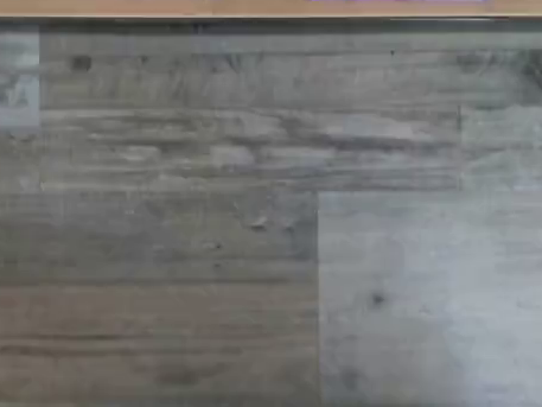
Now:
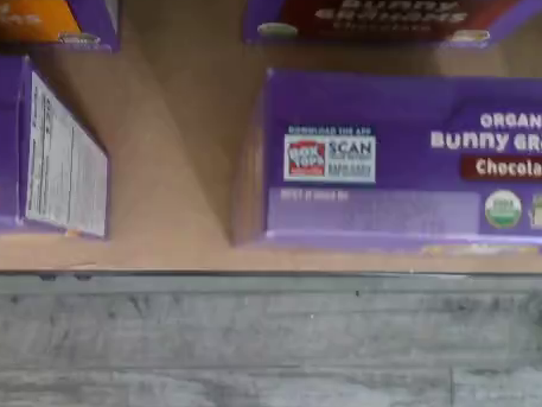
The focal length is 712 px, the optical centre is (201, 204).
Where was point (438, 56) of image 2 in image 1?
out of view
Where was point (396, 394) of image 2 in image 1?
[418, 124]
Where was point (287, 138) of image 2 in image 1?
out of view
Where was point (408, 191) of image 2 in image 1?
out of view
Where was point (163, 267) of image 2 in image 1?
[257, 14]
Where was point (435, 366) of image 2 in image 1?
[448, 104]
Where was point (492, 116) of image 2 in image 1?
out of view
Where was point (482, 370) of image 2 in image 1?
[482, 107]
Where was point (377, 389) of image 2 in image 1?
[405, 121]
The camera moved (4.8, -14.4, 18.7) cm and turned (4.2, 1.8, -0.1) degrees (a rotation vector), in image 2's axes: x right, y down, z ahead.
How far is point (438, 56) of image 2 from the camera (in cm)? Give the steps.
In image 1: out of view, so can't triangulate
Depth by eye: about 39.9 cm
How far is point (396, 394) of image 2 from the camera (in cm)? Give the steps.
In image 1: (418, 124)
Lens distortion: small
Without the rotation = (418, 124) rotated by (-4.2, -1.8, 0.1) degrees = (393, 177)
Shift in y = 177 - 394 = -217 px
Pixels from centre = 177 - 204 = -27 px
Depth = (focal length * move down - pixels from centre * move ahead) / shift = (712 * (-14.4) - (-27) * 18.7) / (-217) = (-10252.8 - (-504.9)) / (-217) = -9747.9 / (-217) = 44.9 cm
